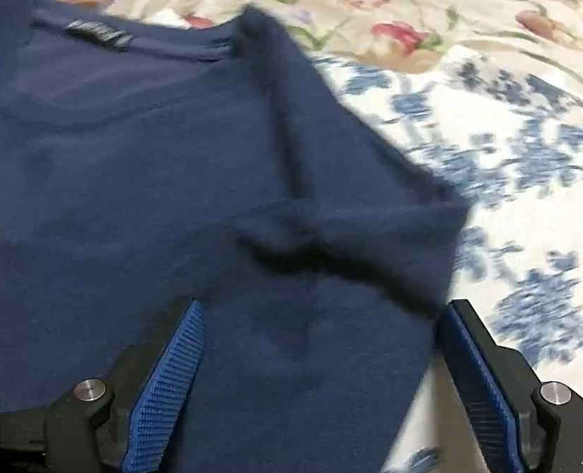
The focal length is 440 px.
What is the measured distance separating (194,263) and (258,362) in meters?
0.039

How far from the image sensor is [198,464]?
0.340ft

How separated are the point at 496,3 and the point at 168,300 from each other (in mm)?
918

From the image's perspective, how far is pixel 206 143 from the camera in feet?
0.551

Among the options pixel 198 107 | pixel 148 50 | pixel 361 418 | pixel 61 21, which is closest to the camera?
pixel 361 418

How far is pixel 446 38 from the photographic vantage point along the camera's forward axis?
65.9 cm

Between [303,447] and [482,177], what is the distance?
4.65 inches

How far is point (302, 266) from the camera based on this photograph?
0.129m

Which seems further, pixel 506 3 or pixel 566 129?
pixel 506 3

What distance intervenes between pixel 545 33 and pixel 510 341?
82.8 cm

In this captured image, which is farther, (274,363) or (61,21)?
(61,21)

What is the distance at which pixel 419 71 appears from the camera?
591 millimetres

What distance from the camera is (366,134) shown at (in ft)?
0.519

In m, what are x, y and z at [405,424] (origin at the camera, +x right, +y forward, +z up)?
(0.031, 0.114, -0.054)

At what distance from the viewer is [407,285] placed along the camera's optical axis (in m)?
0.121

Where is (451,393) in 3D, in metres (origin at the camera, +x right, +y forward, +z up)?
(0.045, 0.116, -0.047)

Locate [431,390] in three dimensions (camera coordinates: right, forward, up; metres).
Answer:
(0.040, 0.117, -0.046)

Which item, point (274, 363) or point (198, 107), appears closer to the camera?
point (274, 363)

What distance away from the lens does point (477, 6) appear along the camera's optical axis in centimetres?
73.7

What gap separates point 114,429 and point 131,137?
0.130 m

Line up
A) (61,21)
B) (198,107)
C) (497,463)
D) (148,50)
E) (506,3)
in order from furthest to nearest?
(506,3)
(61,21)
(148,50)
(198,107)
(497,463)

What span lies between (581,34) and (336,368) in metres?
0.943

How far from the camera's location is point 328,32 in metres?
0.666
